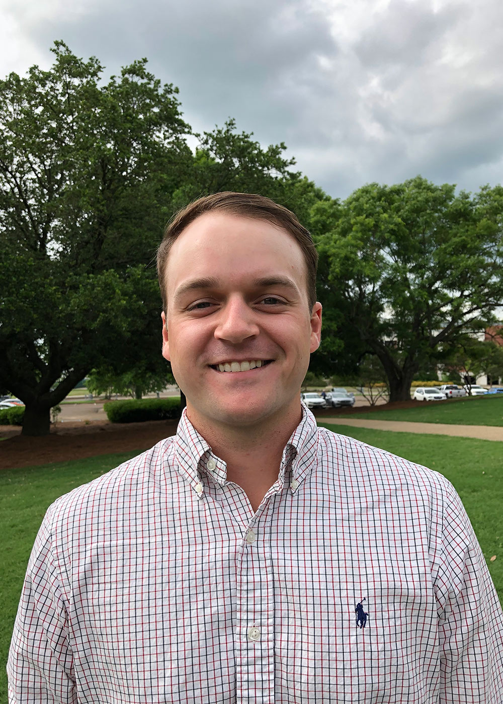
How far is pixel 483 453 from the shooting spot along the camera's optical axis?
10555 millimetres

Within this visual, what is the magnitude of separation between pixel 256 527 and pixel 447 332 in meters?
28.4

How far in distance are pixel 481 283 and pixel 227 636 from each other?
2678 cm

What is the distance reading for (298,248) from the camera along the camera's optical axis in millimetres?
1522

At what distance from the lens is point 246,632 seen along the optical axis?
1201 mm

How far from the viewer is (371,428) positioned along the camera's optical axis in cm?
1627

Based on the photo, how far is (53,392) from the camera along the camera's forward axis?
57.3 ft

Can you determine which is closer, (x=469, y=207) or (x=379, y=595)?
(x=379, y=595)

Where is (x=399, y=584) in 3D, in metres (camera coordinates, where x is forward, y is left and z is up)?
(1.25, -0.36, -0.56)

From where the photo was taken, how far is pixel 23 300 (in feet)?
39.4

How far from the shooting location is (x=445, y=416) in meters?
18.9

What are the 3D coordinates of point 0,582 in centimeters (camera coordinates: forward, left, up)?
(524, 255, -234)

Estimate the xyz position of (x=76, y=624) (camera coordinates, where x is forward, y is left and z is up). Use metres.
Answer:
(1.26, 0.43, -0.67)

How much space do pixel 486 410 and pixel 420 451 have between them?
10.4 meters

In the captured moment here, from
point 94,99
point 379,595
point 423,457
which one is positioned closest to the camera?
point 379,595

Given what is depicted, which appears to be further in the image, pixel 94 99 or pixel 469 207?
pixel 469 207

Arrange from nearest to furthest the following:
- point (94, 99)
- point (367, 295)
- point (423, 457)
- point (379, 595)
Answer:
point (379, 595) < point (423, 457) < point (94, 99) < point (367, 295)

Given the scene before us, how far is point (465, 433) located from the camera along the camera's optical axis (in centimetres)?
1420

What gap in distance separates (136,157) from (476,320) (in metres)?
21.4

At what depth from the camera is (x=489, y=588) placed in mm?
1332

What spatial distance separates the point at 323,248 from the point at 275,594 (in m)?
21.4

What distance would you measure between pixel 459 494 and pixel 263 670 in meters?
6.83

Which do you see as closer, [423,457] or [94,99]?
[423,457]
